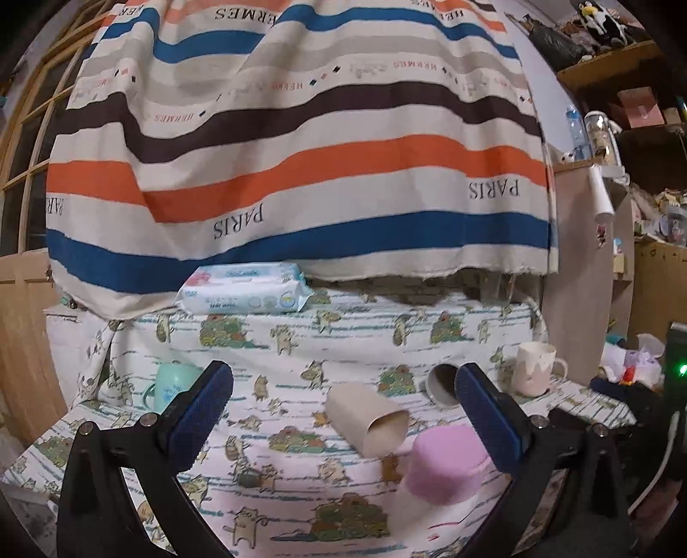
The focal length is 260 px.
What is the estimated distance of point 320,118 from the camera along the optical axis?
0.41 m

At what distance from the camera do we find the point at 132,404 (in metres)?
0.33

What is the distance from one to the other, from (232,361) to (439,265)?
1.225ft

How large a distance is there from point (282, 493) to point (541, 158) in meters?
0.77

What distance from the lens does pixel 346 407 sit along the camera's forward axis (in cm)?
30.8

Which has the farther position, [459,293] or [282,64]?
[459,293]

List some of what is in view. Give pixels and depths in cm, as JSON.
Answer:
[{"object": "beige cup", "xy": [365, 416], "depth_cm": 27.7}, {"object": "pink-and-white mug", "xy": [535, 369], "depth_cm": 37.2}, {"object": "mint cup", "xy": [172, 384], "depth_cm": 29.5}]

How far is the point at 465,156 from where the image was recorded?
44.6 cm

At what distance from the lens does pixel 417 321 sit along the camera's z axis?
1.487 feet

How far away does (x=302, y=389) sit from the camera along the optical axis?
419 mm

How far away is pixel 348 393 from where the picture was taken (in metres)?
0.33

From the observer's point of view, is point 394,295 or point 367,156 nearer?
point 367,156

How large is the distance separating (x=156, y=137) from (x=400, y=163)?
464 mm

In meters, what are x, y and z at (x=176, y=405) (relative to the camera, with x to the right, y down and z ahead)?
(-0.056, 0.040, 0.070)

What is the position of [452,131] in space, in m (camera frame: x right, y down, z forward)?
(0.208, -0.295, 0.409)

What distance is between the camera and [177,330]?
353 millimetres

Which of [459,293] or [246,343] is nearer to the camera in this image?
[246,343]

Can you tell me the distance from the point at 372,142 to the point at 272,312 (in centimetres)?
33.7
